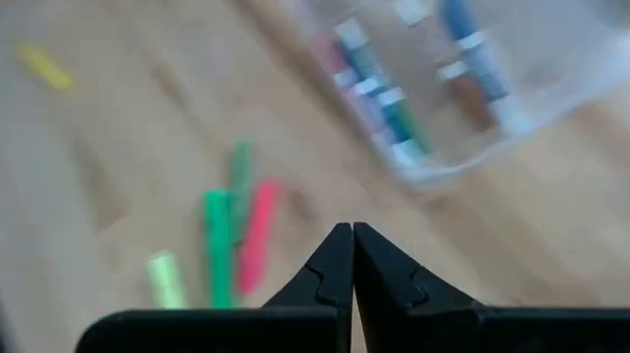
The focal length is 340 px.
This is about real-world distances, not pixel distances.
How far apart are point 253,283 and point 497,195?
0.623 feet

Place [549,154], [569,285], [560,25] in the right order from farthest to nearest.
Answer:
[560,25] > [549,154] > [569,285]

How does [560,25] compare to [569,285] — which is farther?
[560,25]

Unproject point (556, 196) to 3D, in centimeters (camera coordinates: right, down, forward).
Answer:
(17.1, 1.5, 23.5)

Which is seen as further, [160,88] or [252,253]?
[160,88]

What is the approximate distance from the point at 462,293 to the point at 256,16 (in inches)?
12.76

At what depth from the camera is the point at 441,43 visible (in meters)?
0.281

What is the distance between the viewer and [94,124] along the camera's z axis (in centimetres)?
31.8

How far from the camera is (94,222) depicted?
28.9cm

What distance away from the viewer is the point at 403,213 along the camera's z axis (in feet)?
0.817

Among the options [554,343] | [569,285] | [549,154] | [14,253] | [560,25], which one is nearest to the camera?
[554,343]

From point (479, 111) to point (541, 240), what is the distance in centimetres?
10.4

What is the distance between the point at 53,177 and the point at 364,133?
11.05 inches

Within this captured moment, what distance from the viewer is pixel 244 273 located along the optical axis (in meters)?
0.252

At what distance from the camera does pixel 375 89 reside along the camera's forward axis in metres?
0.267

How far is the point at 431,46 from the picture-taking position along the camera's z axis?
28.2 centimetres

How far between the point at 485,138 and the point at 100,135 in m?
0.331

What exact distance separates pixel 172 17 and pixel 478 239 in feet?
1.132

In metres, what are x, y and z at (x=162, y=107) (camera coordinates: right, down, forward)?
(-0.138, -0.063, 0.311)

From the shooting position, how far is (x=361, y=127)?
0.272 m

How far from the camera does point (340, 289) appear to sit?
0.063 meters

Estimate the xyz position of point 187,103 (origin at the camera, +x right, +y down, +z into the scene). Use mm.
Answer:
(-114, -65, 307)

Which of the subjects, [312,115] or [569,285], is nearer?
[569,285]
